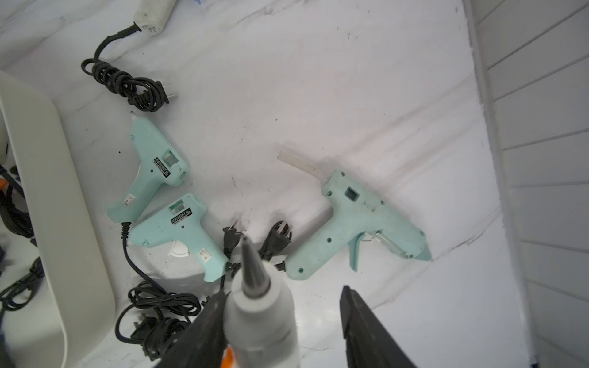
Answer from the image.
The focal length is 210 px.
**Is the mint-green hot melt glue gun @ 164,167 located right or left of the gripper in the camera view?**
left

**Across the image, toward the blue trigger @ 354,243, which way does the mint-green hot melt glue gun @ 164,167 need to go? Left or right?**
right

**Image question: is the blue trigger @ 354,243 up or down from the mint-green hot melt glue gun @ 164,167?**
down

